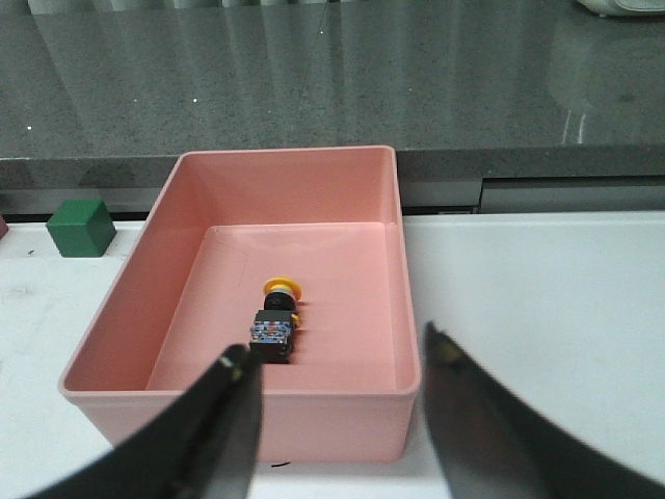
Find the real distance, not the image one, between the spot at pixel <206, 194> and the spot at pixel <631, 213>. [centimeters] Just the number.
50.5

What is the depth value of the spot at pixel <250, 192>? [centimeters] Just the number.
60.5

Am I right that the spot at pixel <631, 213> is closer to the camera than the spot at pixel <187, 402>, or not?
No.

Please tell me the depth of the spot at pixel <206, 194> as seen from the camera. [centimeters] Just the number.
60.8

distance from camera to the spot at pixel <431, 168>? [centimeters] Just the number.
59.1

